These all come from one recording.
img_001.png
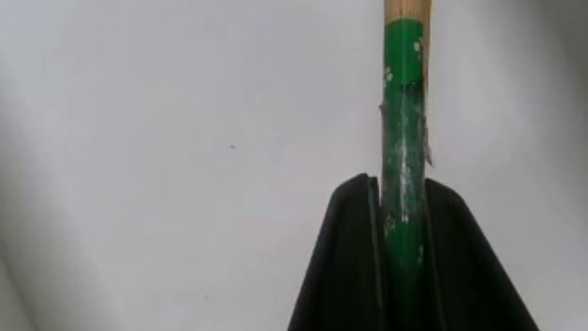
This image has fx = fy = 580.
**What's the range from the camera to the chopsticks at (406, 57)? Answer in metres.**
0.104 m

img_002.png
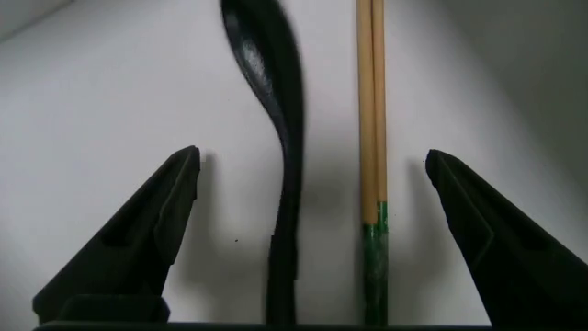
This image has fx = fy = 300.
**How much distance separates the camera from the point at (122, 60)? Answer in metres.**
0.151 m

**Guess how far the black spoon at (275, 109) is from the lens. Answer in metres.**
0.136 m

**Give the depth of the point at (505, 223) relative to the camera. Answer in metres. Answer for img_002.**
0.084 m

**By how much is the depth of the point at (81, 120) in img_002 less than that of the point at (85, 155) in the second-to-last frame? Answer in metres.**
0.116 m

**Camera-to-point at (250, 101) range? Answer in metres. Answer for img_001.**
0.267 m

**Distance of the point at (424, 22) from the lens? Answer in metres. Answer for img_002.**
0.173 m

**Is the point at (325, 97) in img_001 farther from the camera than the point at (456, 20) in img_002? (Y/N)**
Y

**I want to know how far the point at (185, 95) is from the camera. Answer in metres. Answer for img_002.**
0.153 m

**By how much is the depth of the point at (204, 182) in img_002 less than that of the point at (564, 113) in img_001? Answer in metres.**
0.117 m

